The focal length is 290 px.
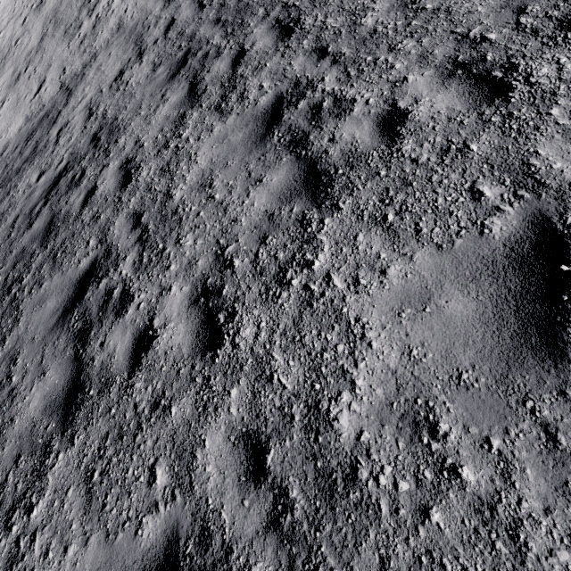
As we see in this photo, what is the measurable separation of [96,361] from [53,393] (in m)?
0.76

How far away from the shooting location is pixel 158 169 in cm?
520

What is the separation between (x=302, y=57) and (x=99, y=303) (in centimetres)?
518

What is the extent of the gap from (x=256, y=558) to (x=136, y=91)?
9.31 m

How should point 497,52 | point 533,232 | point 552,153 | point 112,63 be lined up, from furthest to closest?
point 112,63, point 497,52, point 552,153, point 533,232

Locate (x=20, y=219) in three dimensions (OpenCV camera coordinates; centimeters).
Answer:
(-628, -156, 678)

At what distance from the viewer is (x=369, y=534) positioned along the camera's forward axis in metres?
1.98

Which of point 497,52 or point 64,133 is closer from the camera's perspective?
point 497,52

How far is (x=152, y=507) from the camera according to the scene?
2.64 meters

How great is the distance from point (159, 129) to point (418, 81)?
191 inches

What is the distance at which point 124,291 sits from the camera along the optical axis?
4.16m

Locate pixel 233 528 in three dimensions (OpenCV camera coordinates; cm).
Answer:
(-42, 197, 231)

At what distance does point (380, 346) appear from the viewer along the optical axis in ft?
8.09

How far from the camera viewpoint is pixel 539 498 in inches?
68.7

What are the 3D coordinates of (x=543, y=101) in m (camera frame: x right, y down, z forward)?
(2.56, -1.83, 2.83)

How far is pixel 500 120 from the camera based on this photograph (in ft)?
9.59

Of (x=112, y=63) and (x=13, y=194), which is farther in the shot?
(x=112, y=63)

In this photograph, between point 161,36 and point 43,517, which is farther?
point 161,36

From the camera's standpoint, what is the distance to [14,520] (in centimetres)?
320

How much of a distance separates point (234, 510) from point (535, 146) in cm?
421

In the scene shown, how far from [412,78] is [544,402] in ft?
12.7

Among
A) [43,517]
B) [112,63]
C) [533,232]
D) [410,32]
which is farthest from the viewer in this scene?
[112,63]

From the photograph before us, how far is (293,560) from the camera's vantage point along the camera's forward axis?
2078mm
